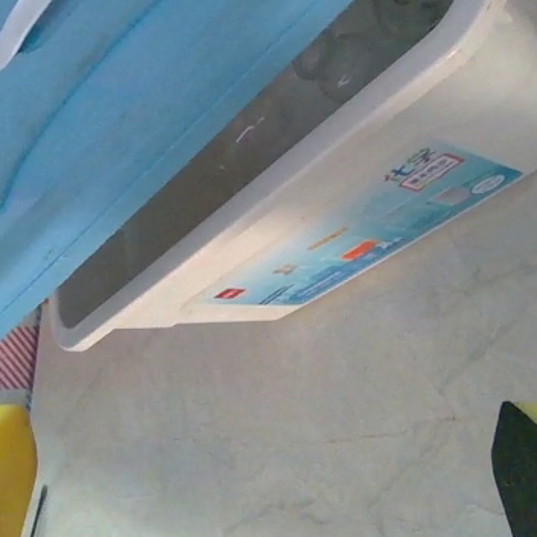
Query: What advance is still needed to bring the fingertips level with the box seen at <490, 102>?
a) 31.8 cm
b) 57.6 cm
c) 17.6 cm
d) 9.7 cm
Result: c)
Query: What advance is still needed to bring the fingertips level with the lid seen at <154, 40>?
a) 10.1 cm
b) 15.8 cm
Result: b)
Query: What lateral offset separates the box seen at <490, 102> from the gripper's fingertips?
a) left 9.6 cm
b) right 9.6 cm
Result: b)
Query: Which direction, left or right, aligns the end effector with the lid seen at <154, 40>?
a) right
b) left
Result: b)
